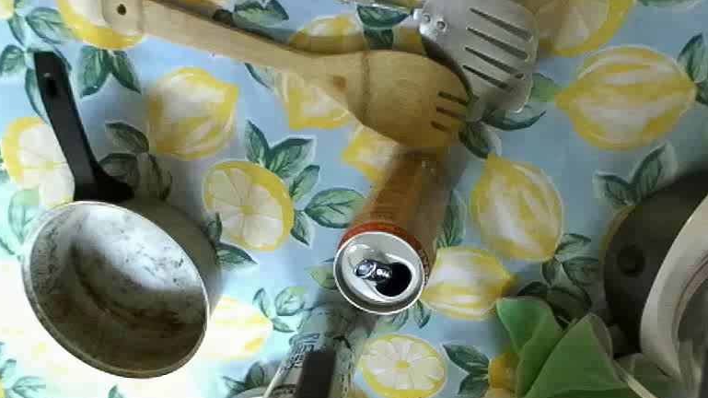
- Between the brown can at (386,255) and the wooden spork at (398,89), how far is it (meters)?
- about 0.16 m
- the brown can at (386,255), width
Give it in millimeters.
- about 49 mm
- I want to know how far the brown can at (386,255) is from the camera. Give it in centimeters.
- about 39 cm
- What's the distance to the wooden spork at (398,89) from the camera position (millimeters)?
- about 487 mm
